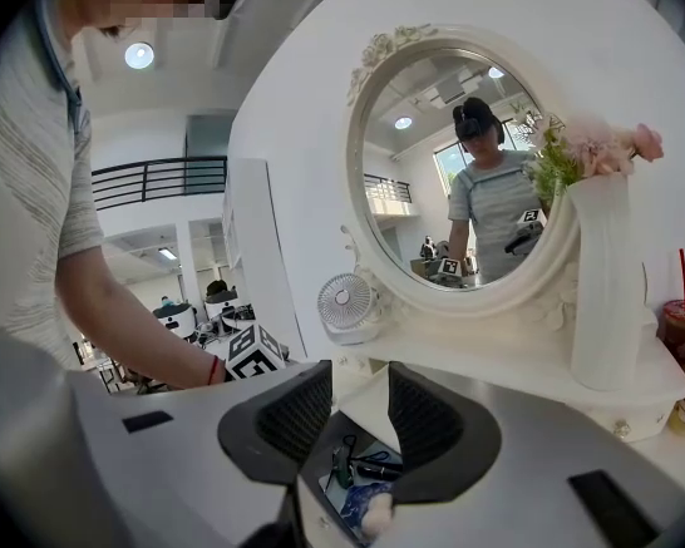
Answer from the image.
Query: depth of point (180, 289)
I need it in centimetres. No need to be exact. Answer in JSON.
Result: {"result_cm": 258}
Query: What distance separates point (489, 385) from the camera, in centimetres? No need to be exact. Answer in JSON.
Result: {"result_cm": 21}
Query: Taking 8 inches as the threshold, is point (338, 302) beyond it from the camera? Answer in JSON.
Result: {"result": true}
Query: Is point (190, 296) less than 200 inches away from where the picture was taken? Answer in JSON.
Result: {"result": true}
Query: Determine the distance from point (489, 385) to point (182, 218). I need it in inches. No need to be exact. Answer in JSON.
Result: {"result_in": 155}
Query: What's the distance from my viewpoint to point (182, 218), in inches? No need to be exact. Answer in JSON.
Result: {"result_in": 103}
